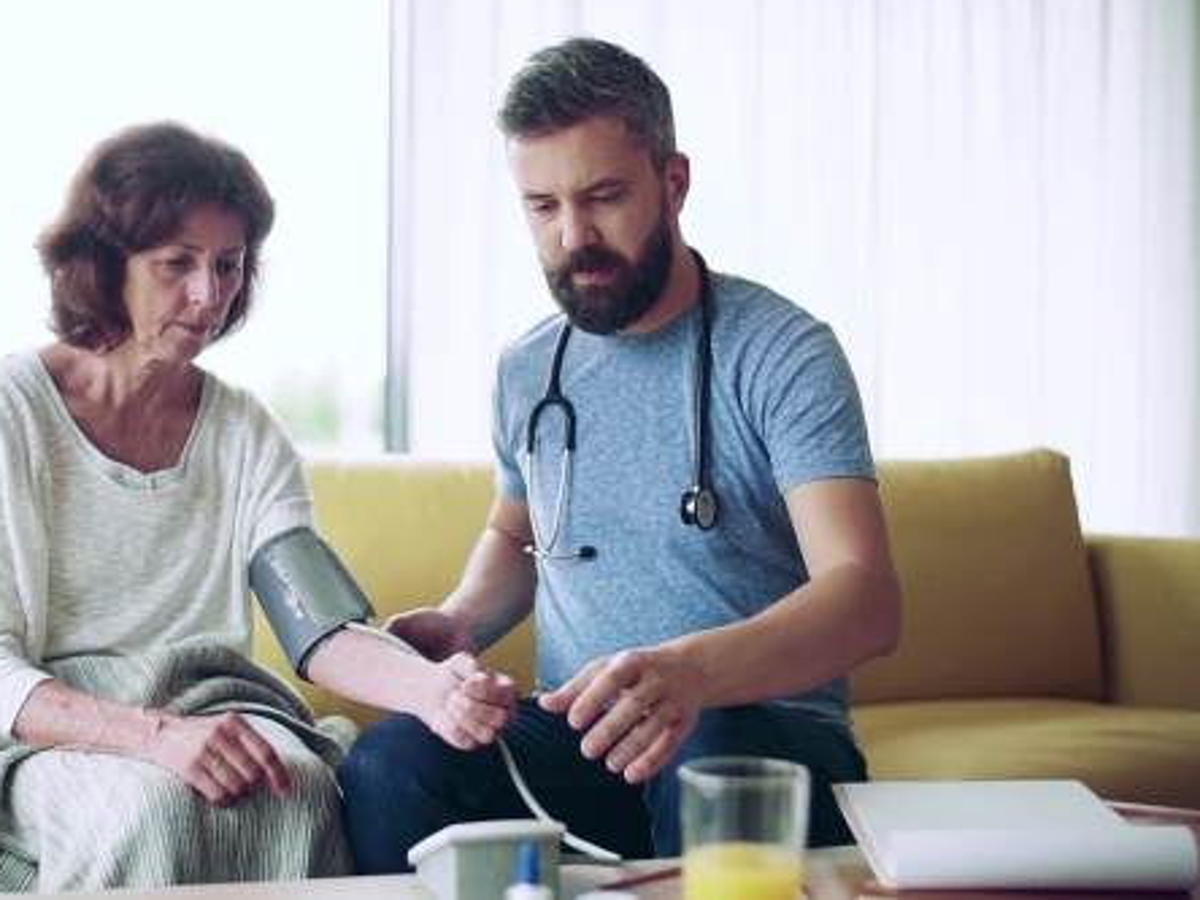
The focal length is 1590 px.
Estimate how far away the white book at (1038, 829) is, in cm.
127.9
